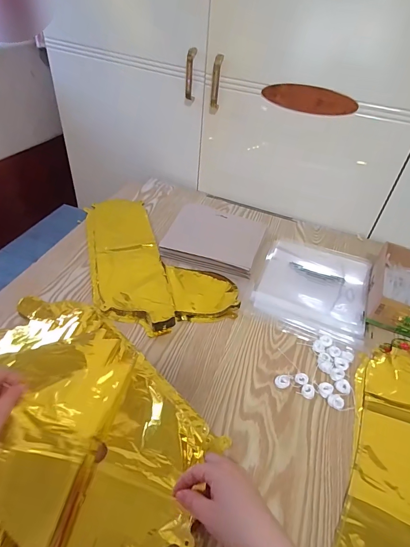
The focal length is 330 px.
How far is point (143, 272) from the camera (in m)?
0.67
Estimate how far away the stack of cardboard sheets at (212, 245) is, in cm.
71.9
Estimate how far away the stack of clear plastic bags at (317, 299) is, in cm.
65.5
